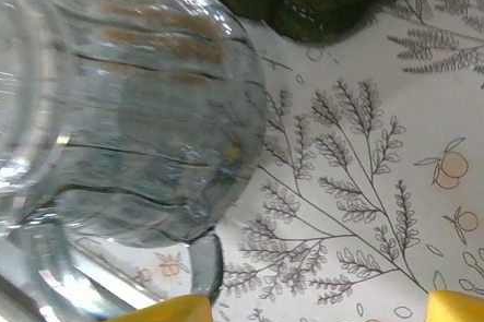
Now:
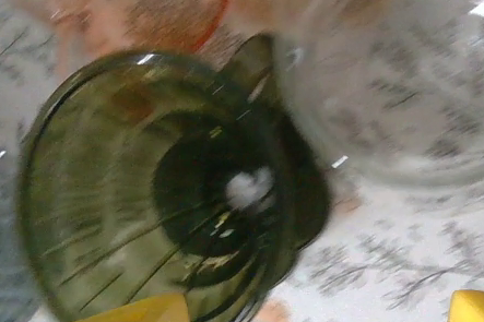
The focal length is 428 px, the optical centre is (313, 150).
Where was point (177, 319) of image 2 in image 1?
on the gripper
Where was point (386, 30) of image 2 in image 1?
out of view
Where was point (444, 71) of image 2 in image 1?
out of view
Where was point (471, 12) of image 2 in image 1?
out of view
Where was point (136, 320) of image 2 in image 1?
on the gripper
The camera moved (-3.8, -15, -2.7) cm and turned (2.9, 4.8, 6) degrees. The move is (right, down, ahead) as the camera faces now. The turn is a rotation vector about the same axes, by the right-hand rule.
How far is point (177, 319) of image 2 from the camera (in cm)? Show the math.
Same point in image 1: it moves with the camera, so can't triangulate
Depth ≈ 8.7 cm
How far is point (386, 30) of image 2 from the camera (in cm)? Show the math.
Same point in image 1: out of view, so can't triangulate
Depth ≈ 20.3 cm
